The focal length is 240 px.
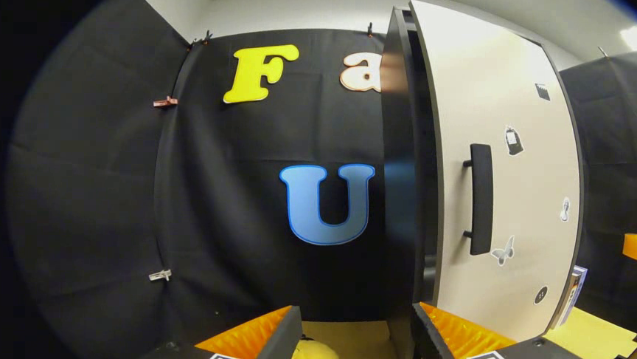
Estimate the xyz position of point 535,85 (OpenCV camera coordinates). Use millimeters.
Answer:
(418, -233, 283)

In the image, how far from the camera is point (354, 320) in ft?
2.421

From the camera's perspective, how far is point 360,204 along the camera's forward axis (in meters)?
0.790

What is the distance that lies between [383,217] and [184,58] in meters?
1.135

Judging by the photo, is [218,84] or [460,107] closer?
[460,107]

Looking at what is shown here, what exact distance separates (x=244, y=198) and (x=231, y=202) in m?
0.050

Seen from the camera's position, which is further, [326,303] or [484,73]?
[326,303]

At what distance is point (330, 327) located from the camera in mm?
675

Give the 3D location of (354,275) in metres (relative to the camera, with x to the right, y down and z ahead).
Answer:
(0.119, 0.384, 0.765)

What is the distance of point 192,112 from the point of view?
79.4cm

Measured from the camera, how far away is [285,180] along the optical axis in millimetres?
795

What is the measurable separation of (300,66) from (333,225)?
2.292ft

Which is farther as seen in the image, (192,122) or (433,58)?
(192,122)

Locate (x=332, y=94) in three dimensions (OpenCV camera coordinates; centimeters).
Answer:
(4.4, -36.0, 83.3)

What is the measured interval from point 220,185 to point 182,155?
20.8cm

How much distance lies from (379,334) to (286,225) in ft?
1.737

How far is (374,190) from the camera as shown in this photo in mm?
794

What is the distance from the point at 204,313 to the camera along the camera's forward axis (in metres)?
0.735

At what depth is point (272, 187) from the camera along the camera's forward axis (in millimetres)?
797

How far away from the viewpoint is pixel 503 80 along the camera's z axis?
0.942 ft

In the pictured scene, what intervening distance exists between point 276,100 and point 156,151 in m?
0.493
